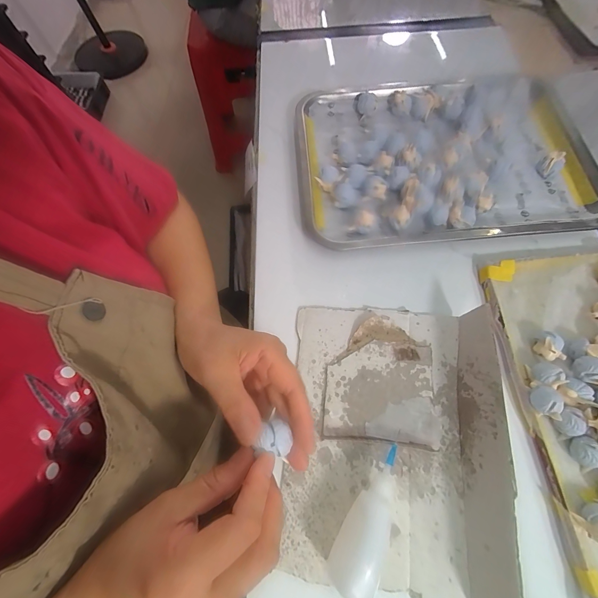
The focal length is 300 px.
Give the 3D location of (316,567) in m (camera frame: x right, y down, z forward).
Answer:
(0.015, 0.217, 0.233)

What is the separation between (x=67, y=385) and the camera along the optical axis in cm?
19.7

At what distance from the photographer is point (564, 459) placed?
24.7cm

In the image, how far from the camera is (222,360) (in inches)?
8.44

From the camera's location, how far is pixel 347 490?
25.3 cm

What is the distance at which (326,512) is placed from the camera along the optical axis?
0.811ft

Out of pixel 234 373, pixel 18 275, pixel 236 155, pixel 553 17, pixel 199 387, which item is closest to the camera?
pixel 18 275

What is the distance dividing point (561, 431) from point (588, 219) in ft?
0.79

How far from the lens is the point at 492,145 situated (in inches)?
15.51

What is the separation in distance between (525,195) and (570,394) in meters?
0.24

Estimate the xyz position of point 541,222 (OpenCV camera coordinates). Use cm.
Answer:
(28.4, -8.9, 34.0)

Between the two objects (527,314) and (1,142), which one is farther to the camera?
(527,314)

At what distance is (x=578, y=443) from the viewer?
0.784 feet

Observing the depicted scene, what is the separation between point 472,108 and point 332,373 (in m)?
0.40

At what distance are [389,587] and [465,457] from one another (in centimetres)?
11.7

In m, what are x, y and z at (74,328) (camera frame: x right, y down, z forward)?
(-0.137, 0.019, 0.190)

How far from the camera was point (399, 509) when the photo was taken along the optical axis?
0.24 meters

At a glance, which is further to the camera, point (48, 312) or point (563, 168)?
point (563, 168)

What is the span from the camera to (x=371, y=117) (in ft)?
1.39

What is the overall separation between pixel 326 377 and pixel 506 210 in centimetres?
30.2

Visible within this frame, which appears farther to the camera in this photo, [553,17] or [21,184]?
[553,17]

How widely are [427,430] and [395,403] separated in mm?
35

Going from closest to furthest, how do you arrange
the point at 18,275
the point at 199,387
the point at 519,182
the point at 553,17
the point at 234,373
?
the point at 18,275 < the point at 234,373 < the point at 199,387 < the point at 519,182 < the point at 553,17
